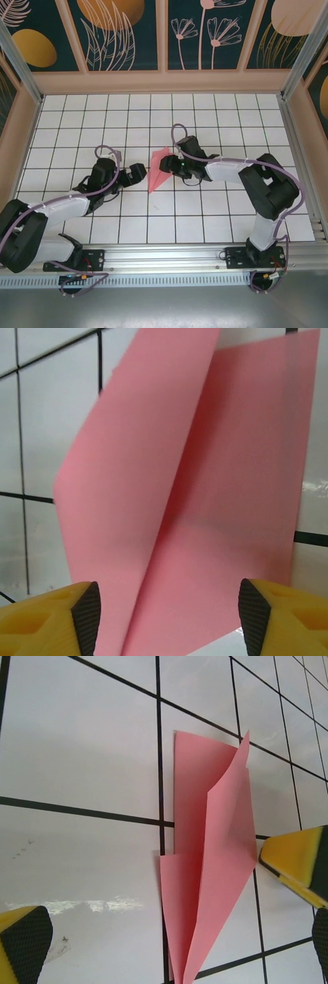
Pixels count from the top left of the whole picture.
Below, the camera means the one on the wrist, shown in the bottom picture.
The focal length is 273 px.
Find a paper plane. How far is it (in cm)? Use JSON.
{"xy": [207, 881], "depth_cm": 20.1}
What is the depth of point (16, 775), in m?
0.134
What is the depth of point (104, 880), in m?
0.152
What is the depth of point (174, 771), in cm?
20.4
